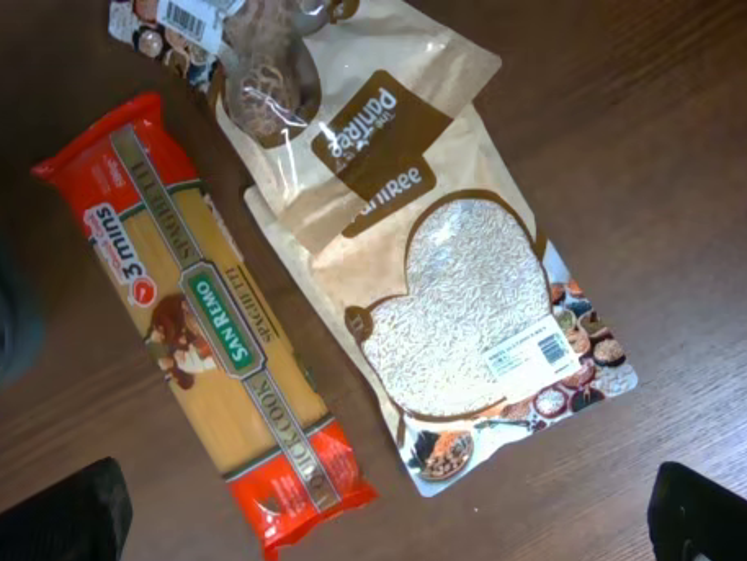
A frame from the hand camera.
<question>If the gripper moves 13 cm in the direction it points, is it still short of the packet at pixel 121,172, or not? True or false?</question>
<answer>true</answer>
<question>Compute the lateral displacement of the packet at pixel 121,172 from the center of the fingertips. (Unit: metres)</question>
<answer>0.176 m to the left</answer>
